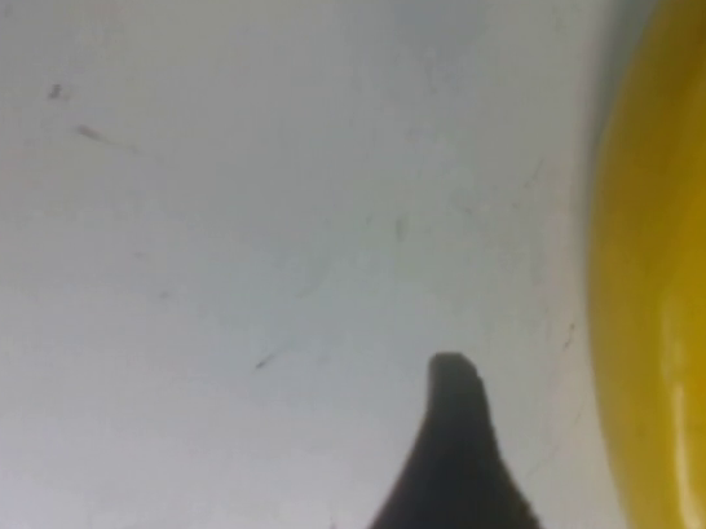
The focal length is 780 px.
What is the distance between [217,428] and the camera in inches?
7.88

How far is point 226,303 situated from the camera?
194mm

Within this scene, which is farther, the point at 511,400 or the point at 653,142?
the point at 511,400

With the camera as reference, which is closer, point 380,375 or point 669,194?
point 669,194

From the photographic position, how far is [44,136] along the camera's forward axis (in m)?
0.187

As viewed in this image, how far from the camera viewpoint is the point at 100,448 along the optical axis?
0.660 feet

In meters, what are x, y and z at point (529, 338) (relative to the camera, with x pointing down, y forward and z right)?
(0.018, 0.195, 0.044)

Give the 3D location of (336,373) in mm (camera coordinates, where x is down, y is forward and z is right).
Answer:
(27, 197, -4)

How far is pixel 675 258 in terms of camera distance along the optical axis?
0.540ft

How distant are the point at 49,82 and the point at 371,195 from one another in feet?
0.262

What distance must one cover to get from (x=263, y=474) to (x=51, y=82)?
0.358 feet

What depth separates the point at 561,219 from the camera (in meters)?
0.190

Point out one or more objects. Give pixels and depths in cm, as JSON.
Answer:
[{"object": "banana", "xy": [689, 265], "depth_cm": 16.4}]

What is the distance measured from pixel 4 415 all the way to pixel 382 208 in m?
0.109

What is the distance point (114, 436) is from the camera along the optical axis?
0.658 ft

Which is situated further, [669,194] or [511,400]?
[511,400]

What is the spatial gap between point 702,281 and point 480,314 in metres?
0.051

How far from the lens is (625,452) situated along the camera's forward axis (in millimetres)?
179
